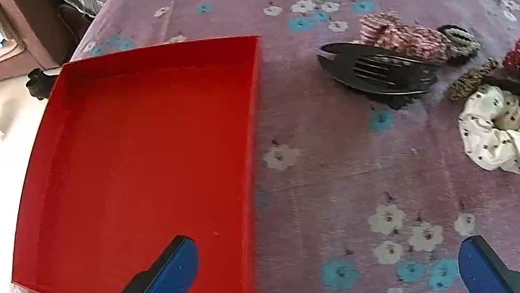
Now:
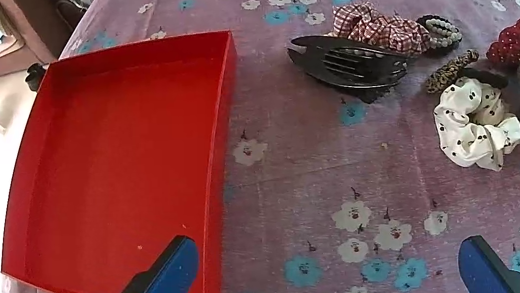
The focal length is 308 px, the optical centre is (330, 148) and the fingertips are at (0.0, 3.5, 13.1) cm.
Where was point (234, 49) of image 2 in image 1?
[260, 54]
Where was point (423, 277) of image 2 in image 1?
[454, 276]
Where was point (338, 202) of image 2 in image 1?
[372, 205]
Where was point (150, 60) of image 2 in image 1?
[169, 64]
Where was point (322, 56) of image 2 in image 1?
[352, 63]
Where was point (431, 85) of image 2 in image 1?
[455, 93]
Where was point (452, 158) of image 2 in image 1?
[478, 162]
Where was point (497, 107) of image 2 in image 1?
[517, 114]
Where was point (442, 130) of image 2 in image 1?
[466, 135]
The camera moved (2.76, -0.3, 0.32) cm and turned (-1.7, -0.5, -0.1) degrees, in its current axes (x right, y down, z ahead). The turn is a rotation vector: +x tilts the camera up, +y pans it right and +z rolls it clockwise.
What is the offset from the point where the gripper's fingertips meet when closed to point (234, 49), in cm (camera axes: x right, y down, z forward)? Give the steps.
Match in image 1: (260, 54)
Lens distortion: too large to triangulate
Estimated depth ≈ 26.3 cm
Right of the camera ≈ -8.8 cm
Down from the camera ≈ -9.1 cm
Offset = (right, down, depth) - fingertips = (-8.8, -9.1, 26.3) - (0.0, 3.5, 13.1) = (-8.8, -12.6, 13.2) cm
Between the fingers? no
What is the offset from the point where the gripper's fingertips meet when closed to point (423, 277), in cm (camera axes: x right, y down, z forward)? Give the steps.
Match in image 1: (454, 276)
Lens distortion: too large to triangulate
Estimated depth ≈ 20.0 cm
Right of the camera ≈ 6.7 cm
Down from the camera ≈ 9.3 cm
Offset = (right, down, depth) - fingertips = (6.7, 9.3, 20.0) - (0.0, 3.5, 13.1) = (6.7, 5.8, 6.9) cm
Between the fingers? no
